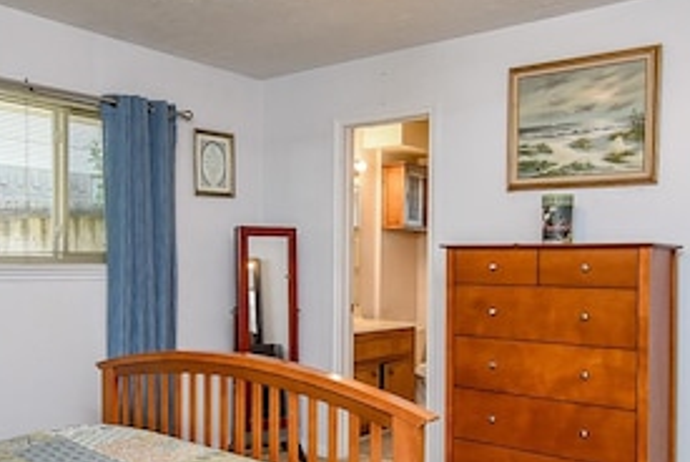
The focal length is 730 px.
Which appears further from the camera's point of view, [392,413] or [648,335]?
[648,335]

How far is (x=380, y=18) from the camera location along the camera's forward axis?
144 inches

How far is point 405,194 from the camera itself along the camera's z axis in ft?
20.6

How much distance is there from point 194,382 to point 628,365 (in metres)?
1.72

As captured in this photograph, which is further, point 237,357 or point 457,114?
point 457,114

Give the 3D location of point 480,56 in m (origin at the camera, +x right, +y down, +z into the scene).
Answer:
(0.70, -0.90, 3.88)

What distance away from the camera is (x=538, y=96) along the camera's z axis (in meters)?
3.67

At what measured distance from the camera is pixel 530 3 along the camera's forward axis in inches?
136

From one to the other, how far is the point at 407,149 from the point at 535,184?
256 centimetres

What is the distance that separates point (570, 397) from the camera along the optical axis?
3063 mm

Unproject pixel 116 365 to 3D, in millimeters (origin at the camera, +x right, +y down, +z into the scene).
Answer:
(-965, 570, 3029)

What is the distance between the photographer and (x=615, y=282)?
9.67ft

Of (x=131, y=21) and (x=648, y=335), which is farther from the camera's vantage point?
(x=131, y=21)

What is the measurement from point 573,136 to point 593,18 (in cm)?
55

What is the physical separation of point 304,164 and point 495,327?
72.6 inches

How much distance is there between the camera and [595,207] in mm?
3502

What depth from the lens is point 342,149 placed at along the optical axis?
4492 mm

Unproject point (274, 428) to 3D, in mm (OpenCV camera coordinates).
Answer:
(-247, 689, 2497)

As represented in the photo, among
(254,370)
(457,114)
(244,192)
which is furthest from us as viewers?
(244,192)

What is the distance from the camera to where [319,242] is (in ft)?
15.0

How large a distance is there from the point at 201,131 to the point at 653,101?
8.20 ft

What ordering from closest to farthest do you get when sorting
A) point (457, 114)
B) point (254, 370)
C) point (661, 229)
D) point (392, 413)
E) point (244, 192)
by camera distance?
point (392, 413), point (254, 370), point (661, 229), point (457, 114), point (244, 192)

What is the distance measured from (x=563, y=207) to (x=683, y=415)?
1.07 metres
